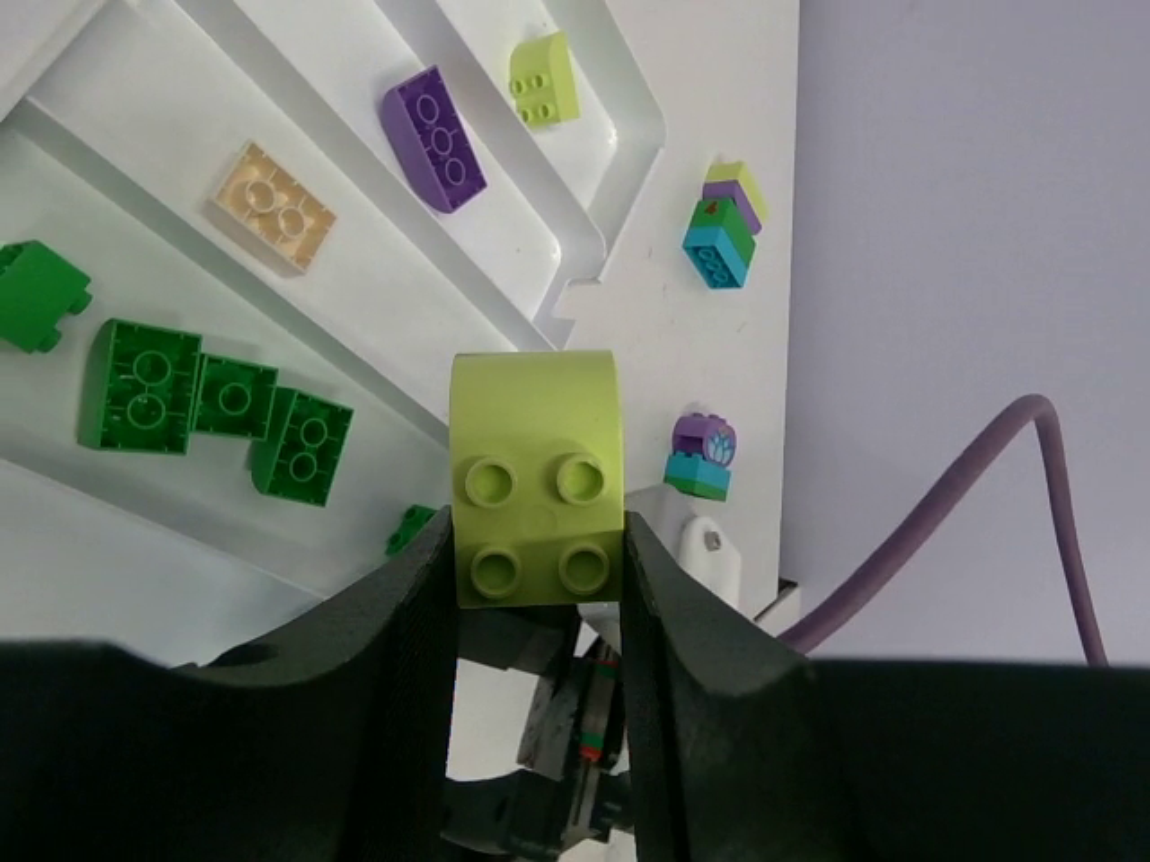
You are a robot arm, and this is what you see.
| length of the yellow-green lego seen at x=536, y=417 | 4.8 centimeters |
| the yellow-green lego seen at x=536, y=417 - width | 3.1 centimeters |
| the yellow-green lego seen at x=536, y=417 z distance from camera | 13.0 centimeters |
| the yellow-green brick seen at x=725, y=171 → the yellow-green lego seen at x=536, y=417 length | 54.3 centimeters |
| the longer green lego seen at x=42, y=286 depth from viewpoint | 22.3 centimeters |
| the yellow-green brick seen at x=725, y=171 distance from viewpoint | 60.5 centimeters |
